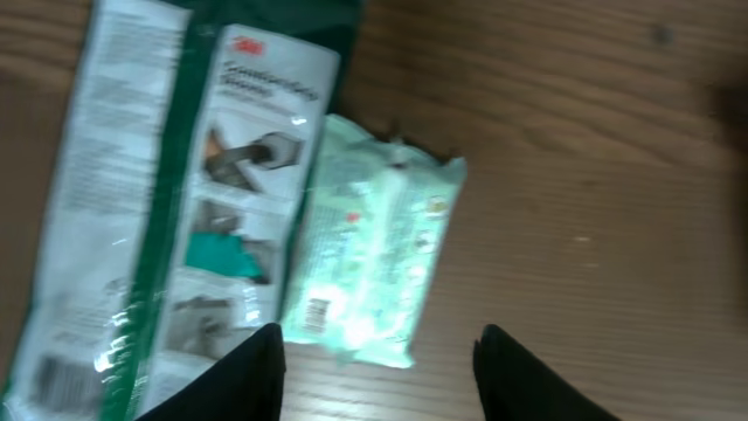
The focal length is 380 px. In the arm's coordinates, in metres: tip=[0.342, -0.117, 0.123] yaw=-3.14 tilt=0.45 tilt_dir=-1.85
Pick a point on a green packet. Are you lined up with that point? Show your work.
Green packet: at (382, 188)
Going straight down, the gripper lands at: (346, 267)
Gap right in the picture ≈ 0.018 m
Gap up in the picture ≈ 0.043 m
Picture right, in the arm's axes = (cos(yaw), sin(yaw)) = (cos(-3.14), sin(-3.14)) = (-1.000, -0.002)
Picture up, in the arm's axes = (-sin(yaw), cos(yaw)) = (0.002, -1.000)
Move = gap right × picture right + gap up × picture up = 0.018 × (-1.000, -0.002) + 0.043 × (0.002, -1.000) = (-0.018, -0.043) m
Goal = tip + move = (0.342, -0.117) + (-0.018, -0.043) = (0.324, -0.160) m
Distance to move = √((-0.018)² + (-0.043)²) = 0.047 m
Lined up (within 0.02 m)? 0.047 ≥ 0.02, so no
